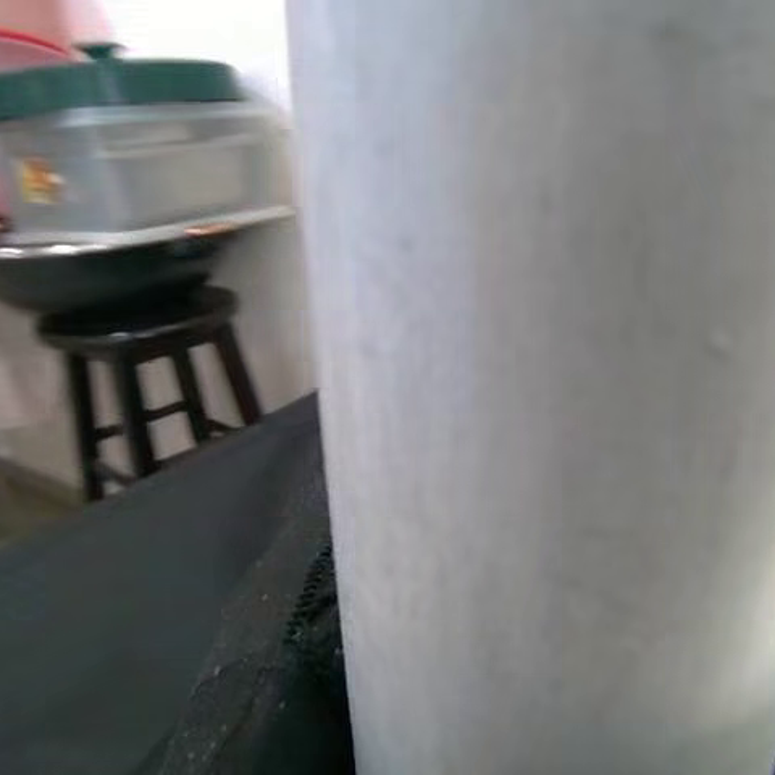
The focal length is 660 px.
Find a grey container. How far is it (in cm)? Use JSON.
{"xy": [91, 173], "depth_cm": 82.1}
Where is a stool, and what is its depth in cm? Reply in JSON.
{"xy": [123, 338], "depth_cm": 87.9}
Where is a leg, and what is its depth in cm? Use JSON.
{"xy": [226, 346], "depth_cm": 97.6}
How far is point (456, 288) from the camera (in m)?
0.048
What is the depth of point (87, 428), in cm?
100.6
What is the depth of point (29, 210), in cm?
89.9
